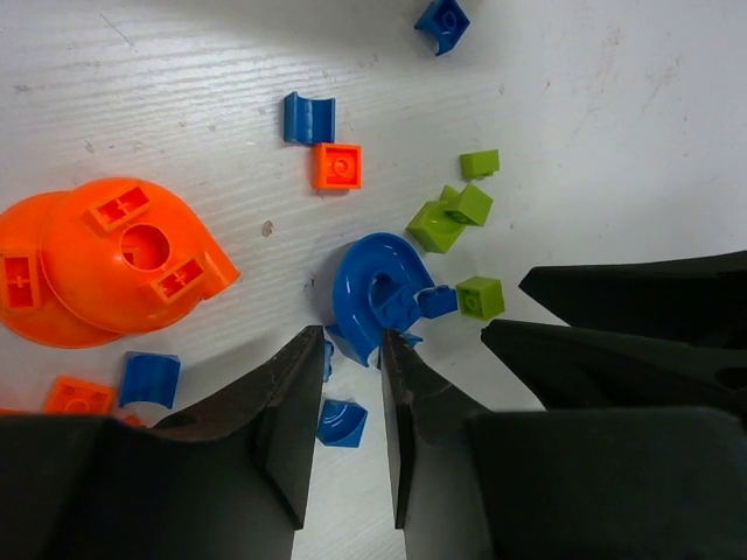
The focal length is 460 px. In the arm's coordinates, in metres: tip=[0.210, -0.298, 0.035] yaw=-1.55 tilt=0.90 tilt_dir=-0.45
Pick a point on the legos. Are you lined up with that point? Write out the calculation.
Legos: pixel (376, 289)
Where the gripper would land if it went straight down: (335, 326)
Offset right in the image ~ 0.020 m
Offset up in the image ~ 0.012 m
Image right, in the arm's axes = (cos(yaw), sin(yaw)) = (cos(-1.55), sin(-1.55)) = (0.021, -1.000)
Image up, in the arm's axes = (-sin(yaw), cos(yaw)) = (1.000, 0.021)
Move = offset right * image right + offset up * image up = 0.020 * (0.021, -1.000) + 0.012 * (1.000, 0.021) = (0.012, -0.020) m
New position = tip + move = (0.210, -0.298) + (0.012, -0.020) = (0.222, -0.318) m
Length of the move = sqrt(0.012**2 + (-0.020)**2) = 0.023 m
Lined up (within 0.02 m)? 0.023 >= 0.02, so no
